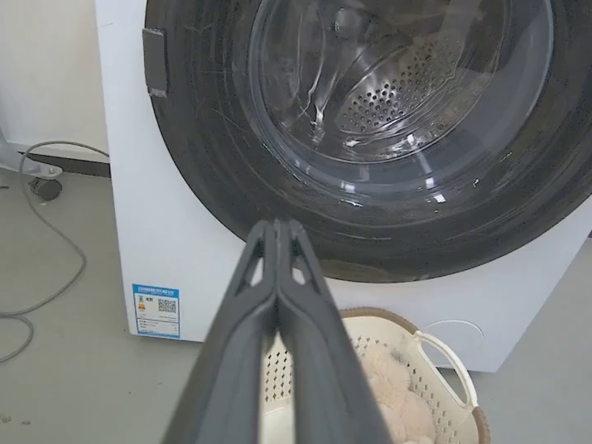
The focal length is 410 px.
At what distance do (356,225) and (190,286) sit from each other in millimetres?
259

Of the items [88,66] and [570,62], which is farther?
[88,66]

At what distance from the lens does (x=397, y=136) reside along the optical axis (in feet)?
1.67

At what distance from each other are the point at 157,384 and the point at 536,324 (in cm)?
74.6

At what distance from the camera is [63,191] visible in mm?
1017

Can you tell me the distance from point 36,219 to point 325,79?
2.596 feet

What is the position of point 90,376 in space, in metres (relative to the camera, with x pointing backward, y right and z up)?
(-0.619, -0.318, -0.240)

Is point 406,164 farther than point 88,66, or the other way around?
point 88,66

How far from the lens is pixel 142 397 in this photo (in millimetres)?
604

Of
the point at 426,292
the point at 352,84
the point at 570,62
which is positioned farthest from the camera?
the point at 426,292

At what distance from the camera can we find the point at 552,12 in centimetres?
38.8

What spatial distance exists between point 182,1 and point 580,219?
529 millimetres

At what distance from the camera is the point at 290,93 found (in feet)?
1.55

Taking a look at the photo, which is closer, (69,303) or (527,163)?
(527,163)

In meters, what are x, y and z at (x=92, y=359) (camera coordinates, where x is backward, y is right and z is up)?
(-0.643, -0.327, -0.222)

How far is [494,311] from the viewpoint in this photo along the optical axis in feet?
1.99

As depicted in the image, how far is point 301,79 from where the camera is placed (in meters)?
0.47

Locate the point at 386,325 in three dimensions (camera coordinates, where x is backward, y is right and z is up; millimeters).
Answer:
(-599, 131, -152)

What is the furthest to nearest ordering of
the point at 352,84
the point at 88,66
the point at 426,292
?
1. the point at 88,66
2. the point at 426,292
3. the point at 352,84

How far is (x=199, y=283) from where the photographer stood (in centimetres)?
58.4

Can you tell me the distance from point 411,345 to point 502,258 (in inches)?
6.79

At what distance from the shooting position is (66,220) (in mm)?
923

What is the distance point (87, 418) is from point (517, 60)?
71.5cm
